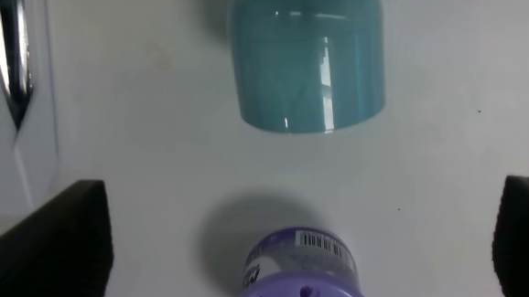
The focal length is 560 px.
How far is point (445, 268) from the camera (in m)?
0.319
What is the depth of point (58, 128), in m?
0.295
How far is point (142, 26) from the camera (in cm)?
28.0
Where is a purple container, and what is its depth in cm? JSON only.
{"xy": [297, 262], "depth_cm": 27.1}
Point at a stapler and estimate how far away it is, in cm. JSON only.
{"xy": [24, 108], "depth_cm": 26.8}
